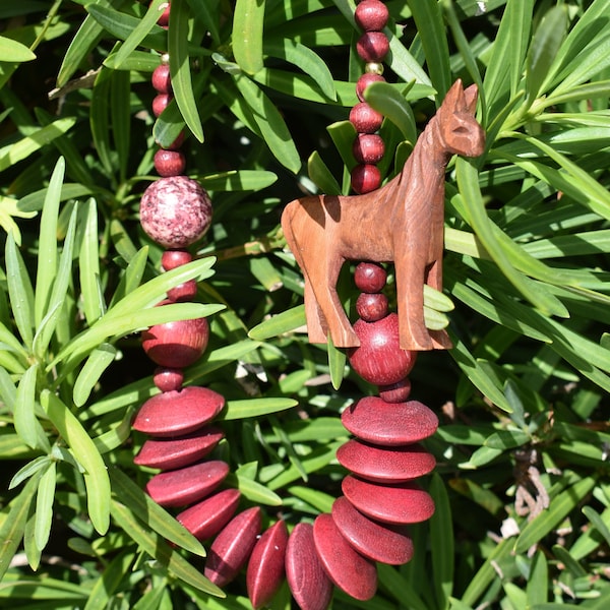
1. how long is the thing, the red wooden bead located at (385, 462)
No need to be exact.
1 inch
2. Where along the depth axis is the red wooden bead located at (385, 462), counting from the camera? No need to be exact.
12 inches
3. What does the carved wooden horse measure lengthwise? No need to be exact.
3 inches
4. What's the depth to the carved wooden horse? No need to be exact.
12 inches
